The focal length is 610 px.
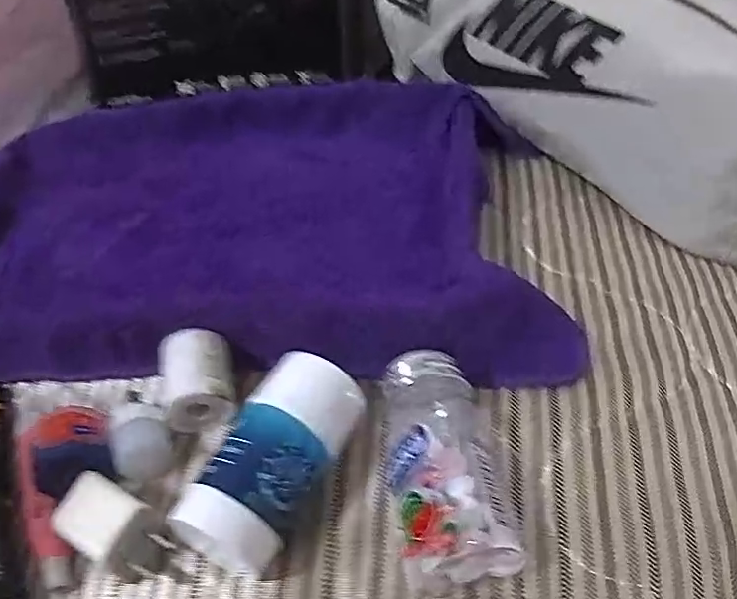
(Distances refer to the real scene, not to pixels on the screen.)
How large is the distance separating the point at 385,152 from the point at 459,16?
9.8 cm

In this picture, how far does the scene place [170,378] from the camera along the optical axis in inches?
8.92

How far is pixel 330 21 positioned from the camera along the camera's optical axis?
41.6 centimetres

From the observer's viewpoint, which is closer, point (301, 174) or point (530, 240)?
point (530, 240)

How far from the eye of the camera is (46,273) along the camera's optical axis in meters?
0.326

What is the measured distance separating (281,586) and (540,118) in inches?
10.71

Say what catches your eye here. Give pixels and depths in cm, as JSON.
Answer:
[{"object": "blue-and-white bottle", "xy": [268, 472], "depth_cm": 18.5}, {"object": "grey Nike bag", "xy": [701, 89], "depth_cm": 24.3}]

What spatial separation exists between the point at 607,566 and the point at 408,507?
2.84 inches

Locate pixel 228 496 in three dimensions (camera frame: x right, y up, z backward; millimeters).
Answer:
(-44, -58, -177)

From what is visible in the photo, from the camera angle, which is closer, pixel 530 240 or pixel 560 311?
pixel 560 311

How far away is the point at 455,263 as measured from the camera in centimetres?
24.0

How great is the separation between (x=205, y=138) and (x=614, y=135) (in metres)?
0.258

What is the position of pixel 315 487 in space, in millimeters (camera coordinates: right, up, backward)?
(-20, -67, -214)

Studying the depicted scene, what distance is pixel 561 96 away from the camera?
306mm

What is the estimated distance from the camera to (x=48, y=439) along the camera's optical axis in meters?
0.213

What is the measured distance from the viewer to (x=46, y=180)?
39.8 cm

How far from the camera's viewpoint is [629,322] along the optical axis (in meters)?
0.260

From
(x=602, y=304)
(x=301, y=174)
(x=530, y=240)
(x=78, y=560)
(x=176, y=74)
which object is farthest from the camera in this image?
(x=176, y=74)
